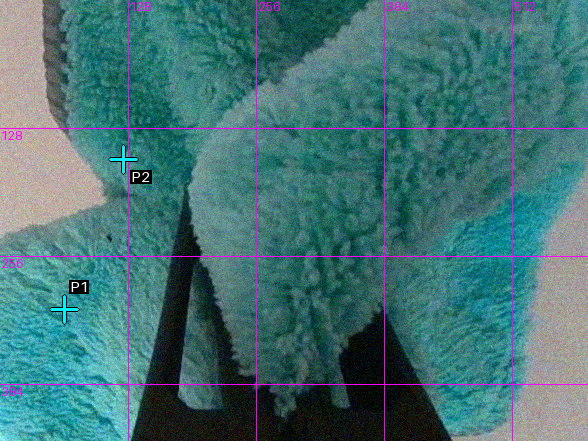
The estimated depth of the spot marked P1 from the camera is 0.122 m.
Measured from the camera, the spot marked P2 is 0.126 m away.
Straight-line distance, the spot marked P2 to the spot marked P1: 0.030 m.
